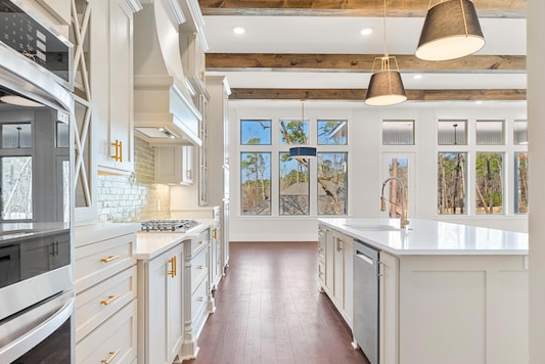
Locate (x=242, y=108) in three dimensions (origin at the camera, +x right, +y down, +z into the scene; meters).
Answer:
(-0.74, -1.81, 8.81)

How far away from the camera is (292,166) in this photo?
896 cm

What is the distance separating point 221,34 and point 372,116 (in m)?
5.19

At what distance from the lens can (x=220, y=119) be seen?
508 centimetres

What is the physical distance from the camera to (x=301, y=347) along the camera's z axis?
107 inches

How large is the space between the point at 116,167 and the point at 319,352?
1.95m

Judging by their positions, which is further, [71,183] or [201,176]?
[201,176]

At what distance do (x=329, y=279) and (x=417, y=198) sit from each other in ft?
19.7

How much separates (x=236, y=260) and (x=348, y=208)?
12.2ft

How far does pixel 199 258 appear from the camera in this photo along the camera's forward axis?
2.97 metres

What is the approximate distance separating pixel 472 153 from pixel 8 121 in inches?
389

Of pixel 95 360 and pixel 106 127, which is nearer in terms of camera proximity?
pixel 95 360

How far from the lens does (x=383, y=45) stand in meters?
5.29

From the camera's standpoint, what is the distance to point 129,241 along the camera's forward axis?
1.65 metres

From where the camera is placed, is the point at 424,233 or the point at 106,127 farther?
the point at 424,233

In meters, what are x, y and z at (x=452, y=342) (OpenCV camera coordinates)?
(0.95, 0.85, 1.84)

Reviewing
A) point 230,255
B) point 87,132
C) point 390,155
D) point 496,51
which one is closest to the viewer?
point 87,132

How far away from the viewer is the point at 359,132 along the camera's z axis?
8856 mm

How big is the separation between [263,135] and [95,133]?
7.38 metres

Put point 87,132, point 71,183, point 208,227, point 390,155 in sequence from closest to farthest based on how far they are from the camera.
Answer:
point 71,183, point 87,132, point 208,227, point 390,155

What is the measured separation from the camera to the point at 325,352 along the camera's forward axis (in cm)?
262

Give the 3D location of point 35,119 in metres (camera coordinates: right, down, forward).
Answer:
(-0.56, -0.15, 0.83)

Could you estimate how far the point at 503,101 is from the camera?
785 cm
